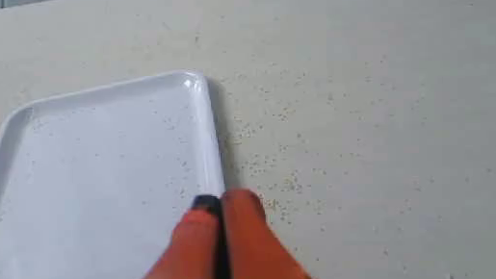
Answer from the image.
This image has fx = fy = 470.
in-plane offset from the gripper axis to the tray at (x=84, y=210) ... Left: 98 mm; down: 126 mm
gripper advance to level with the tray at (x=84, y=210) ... 204 mm
